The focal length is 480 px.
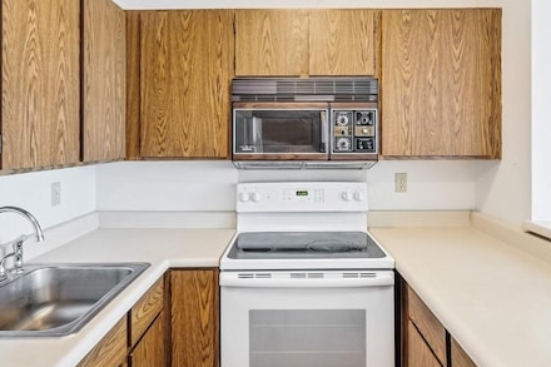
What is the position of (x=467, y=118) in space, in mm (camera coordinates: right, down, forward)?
(947, -319, 2334)

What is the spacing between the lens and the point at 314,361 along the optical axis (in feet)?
6.51

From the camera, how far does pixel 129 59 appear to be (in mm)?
2367

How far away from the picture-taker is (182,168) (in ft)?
8.93

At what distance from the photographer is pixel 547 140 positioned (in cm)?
202

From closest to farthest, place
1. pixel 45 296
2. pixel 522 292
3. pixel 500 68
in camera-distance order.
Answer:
pixel 522 292, pixel 45 296, pixel 500 68

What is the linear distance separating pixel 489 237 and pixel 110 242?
188cm

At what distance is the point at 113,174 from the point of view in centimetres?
273

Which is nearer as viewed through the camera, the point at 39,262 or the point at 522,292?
the point at 522,292

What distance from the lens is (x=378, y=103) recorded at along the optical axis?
91.5 inches

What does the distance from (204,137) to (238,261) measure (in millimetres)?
686

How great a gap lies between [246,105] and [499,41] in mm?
1267

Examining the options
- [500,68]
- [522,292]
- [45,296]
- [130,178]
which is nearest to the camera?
[522,292]

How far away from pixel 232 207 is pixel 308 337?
968 millimetres

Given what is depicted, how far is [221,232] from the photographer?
2.59 m

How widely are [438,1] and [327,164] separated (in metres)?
1.09

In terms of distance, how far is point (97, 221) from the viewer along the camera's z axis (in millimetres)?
2698

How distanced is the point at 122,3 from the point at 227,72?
824 mm

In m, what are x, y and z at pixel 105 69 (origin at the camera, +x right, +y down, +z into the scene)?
(-0.74, -0.50, 2.12)

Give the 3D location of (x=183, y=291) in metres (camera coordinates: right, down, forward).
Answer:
(-0.39, 0.46, 2.03)

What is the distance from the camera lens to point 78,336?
1200 mm

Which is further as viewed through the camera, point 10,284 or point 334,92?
point 334,92
